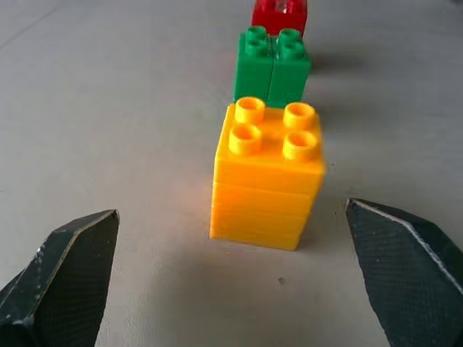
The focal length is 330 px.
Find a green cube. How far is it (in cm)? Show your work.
Location: (255, 57)
Edge pixels: (237, 62), (272, 66)
Apparent size = √((272 − 237)² + (66 − 62)²) = 35 px
Real size ≈ 1.6 cm
Depth = focal length × real size / apparent size = 330 × 1.6 / 35 = 15.1 cm
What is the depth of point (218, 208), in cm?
11.0
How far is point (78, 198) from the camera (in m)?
0.134
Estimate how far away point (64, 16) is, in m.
0.278
